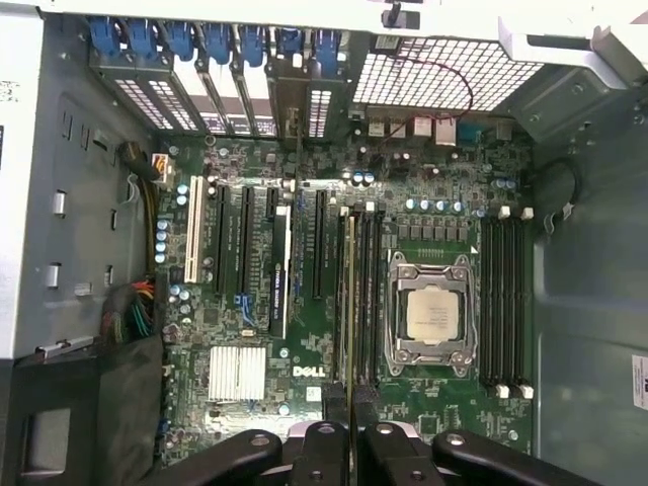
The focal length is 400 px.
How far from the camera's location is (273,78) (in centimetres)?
23.7

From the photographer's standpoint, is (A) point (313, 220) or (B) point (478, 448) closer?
(B) point (478, 448)

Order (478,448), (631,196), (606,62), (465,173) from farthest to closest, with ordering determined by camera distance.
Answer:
(465,173), (631,196), (606,62), (478,448)

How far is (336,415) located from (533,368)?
268mm

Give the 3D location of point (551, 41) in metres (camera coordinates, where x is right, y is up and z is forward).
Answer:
(0.126, 0.115, 0.219)

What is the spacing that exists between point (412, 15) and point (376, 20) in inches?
0.74

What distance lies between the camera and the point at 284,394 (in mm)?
326

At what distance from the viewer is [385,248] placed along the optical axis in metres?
0.341

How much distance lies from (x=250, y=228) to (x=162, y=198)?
0.078 meters

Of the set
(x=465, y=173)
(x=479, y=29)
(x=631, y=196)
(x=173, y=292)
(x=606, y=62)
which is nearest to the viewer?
(x=479, y=29)

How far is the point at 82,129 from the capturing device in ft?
0.750

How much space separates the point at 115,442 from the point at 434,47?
0.293 metres

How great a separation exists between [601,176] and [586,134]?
0.032 meters

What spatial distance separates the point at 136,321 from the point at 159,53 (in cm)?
18.2

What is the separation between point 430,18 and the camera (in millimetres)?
198

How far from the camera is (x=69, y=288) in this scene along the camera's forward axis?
0.223 metres

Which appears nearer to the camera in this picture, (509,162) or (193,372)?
(193,372)

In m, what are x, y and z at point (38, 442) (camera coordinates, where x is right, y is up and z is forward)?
(-0.138, -0.094, 0.191)

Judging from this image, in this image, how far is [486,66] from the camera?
0.247 metres

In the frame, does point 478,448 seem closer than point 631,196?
Yes

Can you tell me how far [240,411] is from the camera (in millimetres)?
324

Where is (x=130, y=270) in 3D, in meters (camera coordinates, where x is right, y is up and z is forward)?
(-0.145, -0.017, 0.298)

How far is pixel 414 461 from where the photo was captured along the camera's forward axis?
9.7 centimetres
